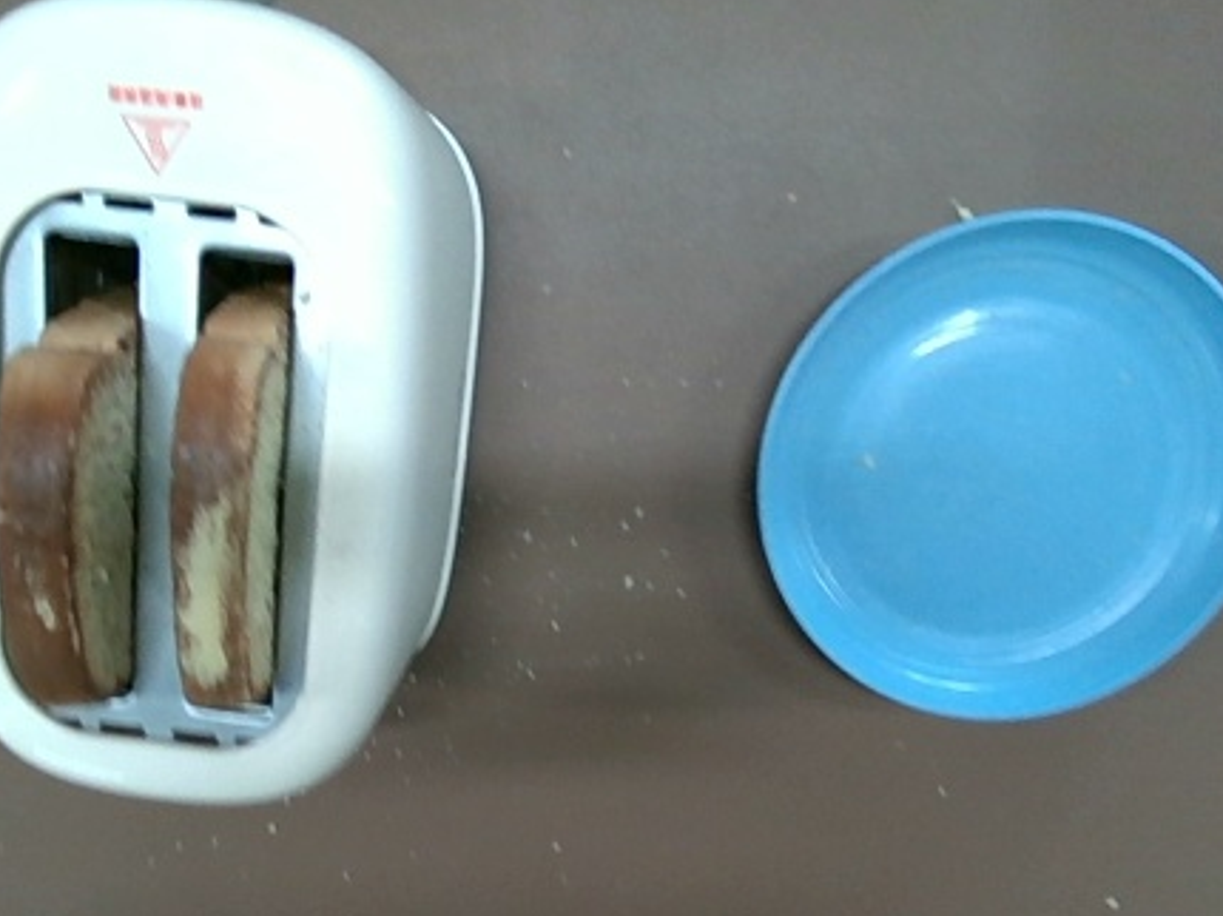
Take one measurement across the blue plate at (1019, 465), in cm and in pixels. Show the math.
Actual size ≈ 19.7 cm
Edges: (1019, 211), (1019, 718)
Size in the image = 718 − 211 = 507 px
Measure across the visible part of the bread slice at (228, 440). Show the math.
Actual size ≈ 10.7 cm
Edges: (216, 707), (236, 295)
Size in the image = √((236 − 216)² + (707 − 295)²) = 412 px
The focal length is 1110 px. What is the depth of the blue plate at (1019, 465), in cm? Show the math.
Depth = focal length × actual size ÷ size in the image = 1110 × 19.7 ÷ 507 = 43.1 cm
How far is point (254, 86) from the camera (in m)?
0.271
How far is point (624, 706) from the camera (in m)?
0.485
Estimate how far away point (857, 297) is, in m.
0.411
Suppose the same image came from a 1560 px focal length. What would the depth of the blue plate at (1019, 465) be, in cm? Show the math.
Depth = focal length × actual size ÷ size in the image = 1560 × 19.7 ÷ 507 = 60.6 cm
